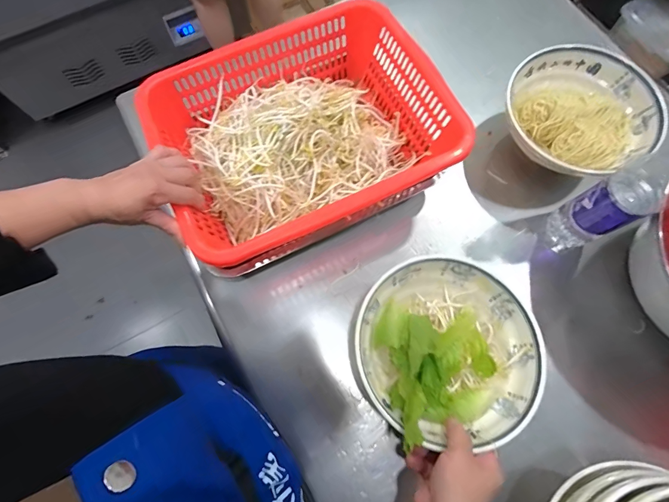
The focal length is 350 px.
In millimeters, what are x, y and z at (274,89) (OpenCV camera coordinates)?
(-89, -236, 508)

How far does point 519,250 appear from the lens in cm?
57.5

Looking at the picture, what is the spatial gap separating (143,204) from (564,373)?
0.60m

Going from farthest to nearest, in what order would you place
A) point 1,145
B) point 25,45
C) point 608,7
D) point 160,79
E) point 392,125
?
point 608,7, point 1,145, point 25,45, point 392,125, point 160,79

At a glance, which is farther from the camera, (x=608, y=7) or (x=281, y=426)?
(x=608, y=7)

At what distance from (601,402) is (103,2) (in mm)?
1725

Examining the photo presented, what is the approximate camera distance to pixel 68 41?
123.3 cm

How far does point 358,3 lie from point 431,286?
415mm

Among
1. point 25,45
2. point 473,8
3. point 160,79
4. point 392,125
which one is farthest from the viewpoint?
point 25,45

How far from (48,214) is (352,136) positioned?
1.253 ft

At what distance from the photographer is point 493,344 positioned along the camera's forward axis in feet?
1.52

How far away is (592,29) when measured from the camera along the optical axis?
0.64 m

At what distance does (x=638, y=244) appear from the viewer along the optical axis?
55.6 cm

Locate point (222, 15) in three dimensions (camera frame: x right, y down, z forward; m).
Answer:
(-0.423, -0.885, 1.284)

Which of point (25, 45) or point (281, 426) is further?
point (25, 45)

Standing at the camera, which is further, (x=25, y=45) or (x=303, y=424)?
(x=25, y=45)

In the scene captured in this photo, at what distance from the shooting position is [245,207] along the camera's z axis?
48.5 centimetres

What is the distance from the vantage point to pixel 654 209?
0.43 metres

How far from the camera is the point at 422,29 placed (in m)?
0.72

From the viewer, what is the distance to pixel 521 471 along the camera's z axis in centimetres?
46.8

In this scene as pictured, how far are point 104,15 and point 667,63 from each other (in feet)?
6.94

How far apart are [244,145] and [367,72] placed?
0.846 feet

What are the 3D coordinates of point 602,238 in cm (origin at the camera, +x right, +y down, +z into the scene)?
(41.0, -2.1, 56.7)
